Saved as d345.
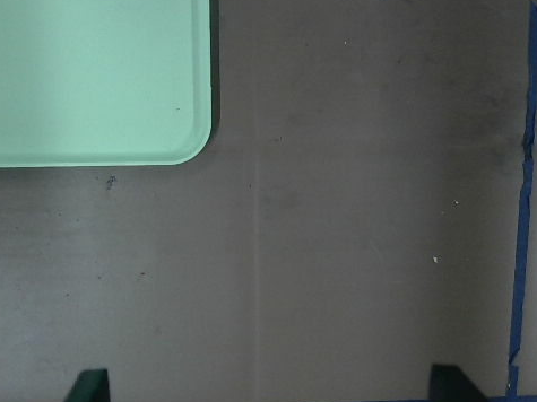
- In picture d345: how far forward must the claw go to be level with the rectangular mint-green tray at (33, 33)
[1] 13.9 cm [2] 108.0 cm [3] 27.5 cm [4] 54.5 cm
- 3
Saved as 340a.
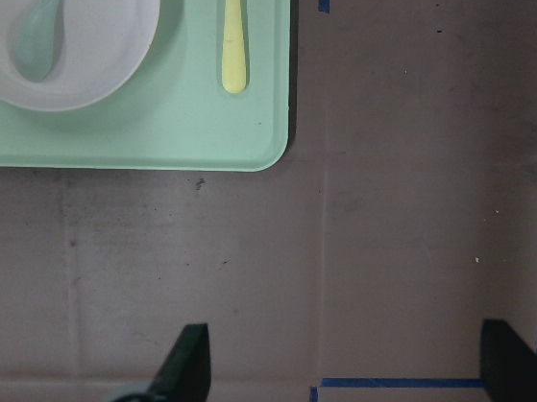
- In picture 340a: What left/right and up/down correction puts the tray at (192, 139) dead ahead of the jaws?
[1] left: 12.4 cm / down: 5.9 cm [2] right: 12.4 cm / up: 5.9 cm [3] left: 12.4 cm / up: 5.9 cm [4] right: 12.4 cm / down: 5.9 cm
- 3
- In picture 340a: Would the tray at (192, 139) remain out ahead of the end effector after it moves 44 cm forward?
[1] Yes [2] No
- 2
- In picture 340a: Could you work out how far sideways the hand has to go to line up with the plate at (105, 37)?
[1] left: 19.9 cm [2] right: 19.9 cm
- 1
